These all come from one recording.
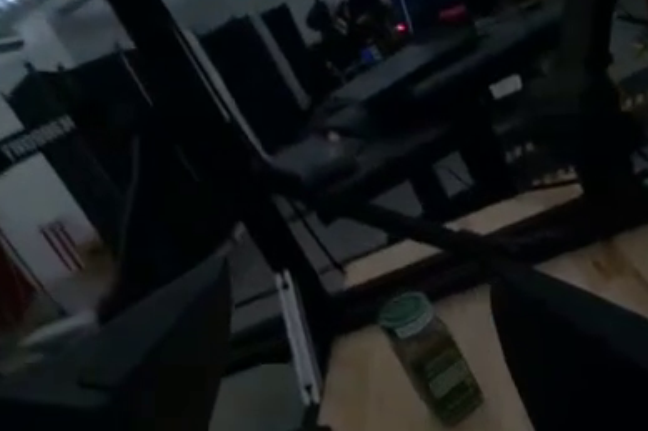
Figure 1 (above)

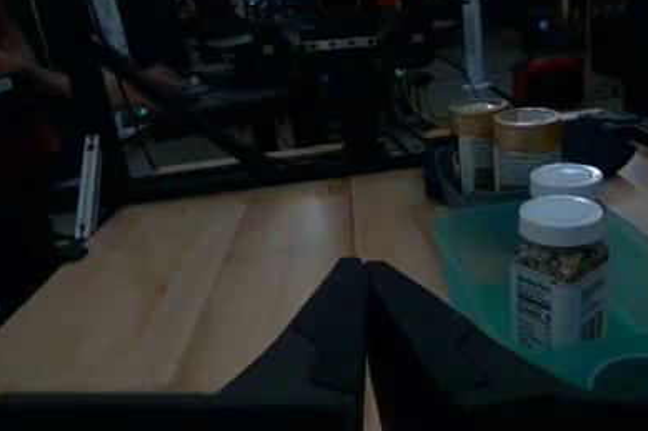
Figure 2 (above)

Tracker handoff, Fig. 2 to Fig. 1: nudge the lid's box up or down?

down

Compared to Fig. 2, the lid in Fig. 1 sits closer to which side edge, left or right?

left

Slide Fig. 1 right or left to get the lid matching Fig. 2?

right

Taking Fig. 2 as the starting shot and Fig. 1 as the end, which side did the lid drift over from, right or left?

right

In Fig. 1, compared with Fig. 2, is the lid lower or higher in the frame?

lower

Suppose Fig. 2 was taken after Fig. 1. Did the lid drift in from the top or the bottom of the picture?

the bottom

